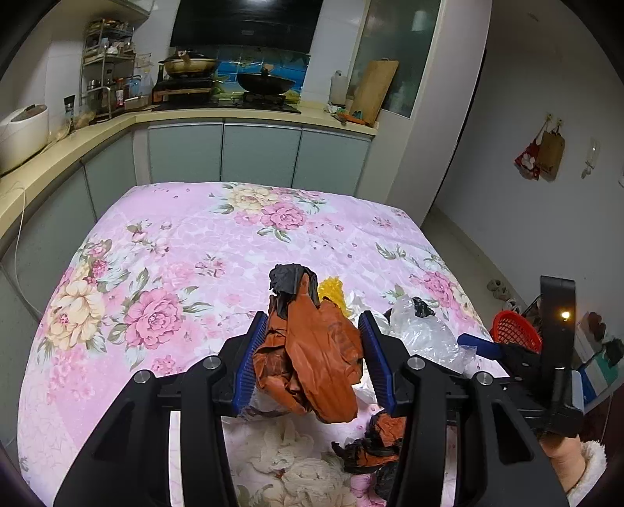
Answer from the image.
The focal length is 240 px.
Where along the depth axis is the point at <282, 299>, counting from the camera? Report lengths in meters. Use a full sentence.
The distance between the lens and the point at <282, 299> is 0.117 meters.
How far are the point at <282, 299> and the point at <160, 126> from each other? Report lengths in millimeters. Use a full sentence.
Measured in 3D, the distance from the point at <282, 299> to the point at <160, 126> is 1097 millimeters.
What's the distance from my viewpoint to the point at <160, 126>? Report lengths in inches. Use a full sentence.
Along the camera's viewing axis, the point at <160, 126> is 30.6 inches out.
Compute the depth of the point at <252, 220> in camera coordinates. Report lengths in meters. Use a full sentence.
From the lens, the point at <252, 220> is about 0.385 meters away.
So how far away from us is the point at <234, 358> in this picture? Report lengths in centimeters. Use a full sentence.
Seen from the camera, the point at <234, 358> lies at a depth of 7.9 centimeters.
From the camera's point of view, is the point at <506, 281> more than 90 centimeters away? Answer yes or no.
Yes.
